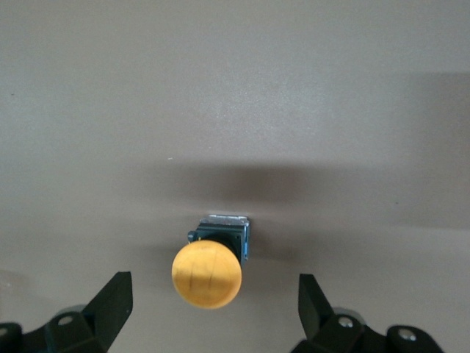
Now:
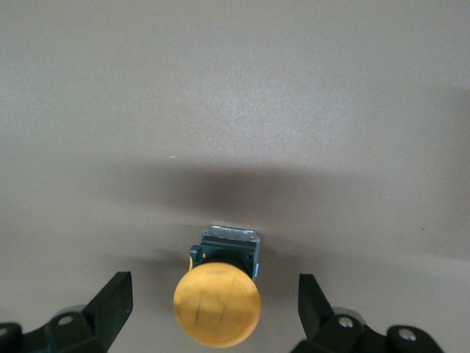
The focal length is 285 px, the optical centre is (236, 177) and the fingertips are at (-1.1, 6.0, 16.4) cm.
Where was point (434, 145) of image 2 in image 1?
[399, 127]
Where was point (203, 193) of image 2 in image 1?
[198, 187]
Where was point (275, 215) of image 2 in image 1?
[263, 202]
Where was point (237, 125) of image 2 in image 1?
[222, 126]
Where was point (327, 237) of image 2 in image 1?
[310, 217]
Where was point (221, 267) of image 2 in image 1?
[206, 243]
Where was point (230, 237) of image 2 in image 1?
[222, 223]
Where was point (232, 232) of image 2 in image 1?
[225, 219]
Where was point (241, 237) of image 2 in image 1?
[233, 222]
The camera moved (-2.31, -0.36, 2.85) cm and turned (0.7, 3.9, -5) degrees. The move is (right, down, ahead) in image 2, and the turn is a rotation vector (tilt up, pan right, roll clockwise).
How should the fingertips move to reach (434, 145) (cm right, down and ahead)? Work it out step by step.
Match in image 1: (399, 127)
Lens distortion: small
With the camera's turn undone = (399, 127) rotated by (-0.7, -3.9, 5) degrees = (377, 145)
Parallax in x = 377 - 434 = -57 px
Pixels from centre = 377 - 236 = 141 px
Depth = (focal length · move right - pixels from centre · move ahead) / parallax = (285 · (-2.31) - 141 · 2.85) / (-57) = (-658.35 - 401.85) / (-57) = -1060.2 / (-57) = 18.6 cm
Right of the camera = (x - centre x) · depth / focal length = (434 - 236) · 18.6 / 285 = 12.9 cm
Down from the camera = (y - centre y) · depth / focal length = (145 - 177) · 18.6 / 285 = -2.1 cm
Offset = (right, down, depth) - fingertips = (12.9, -2.1, 18.6) - (-1.1, 6.0, 16.4) = (14.0, -8.1, 2.2) cm
Between the fingers? no
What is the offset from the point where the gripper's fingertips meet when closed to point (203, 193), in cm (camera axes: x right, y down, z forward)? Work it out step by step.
Match in image 1: (198, 187)
Lens distortion: small
With the camera's turn undone = (198, 187) rotated by (-0.7, -3.9, 5) degrees = (177, 186)
Parallax in x = 177 - 203 = -26 px
Pixels from centre = 177 - 236 = -59 px
Depth = (focal length · move right - pixels from centre · move ahead) / parallax = (285 · (-2.31) - (-59) · 2.85) / (-26) = (-658.35 - (-168.15)) / (-26) = -490.2 / (-26) = 18.9 cm
Right of the camera = (x - centre x) · depth / focal length = (203 - 236) · 18.9 / 285 = -2.2 cm
Down from the camera = (y - centre y) · depth / focal length = (193 - 177) · 18.9 / 285 = 1.1 cm
Offset = (right, down, depth) - fingertips = (-2.2, 1.1, 18.9) - (-1.1, 6.0, 16.4) = (-1.1, -4.9, 2.5) cm
Between the fingers? no
